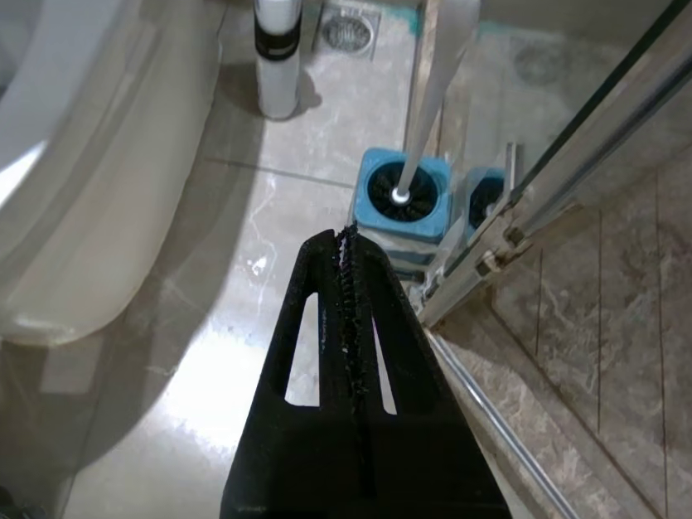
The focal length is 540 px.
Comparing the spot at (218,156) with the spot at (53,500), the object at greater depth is the spot at (218,156).
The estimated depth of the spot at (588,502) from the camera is 60.2 centimetres.
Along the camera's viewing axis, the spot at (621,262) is 75.3 centimetres out.
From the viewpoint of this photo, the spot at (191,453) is 60.4 centimetres away.
